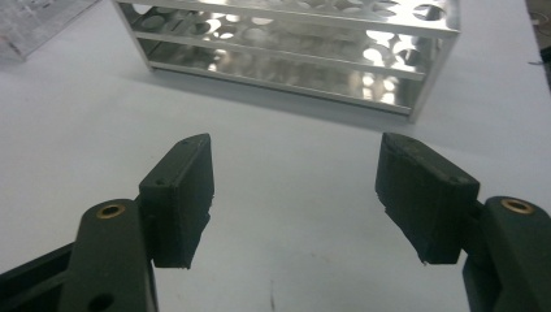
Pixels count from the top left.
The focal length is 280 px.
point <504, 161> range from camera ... 0.186 m.
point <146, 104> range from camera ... 0.246 m.
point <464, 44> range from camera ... 0.264 m.
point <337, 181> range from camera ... 0.189 m.
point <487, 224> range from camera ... 0.065 m.
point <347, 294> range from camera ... 0.149 m.
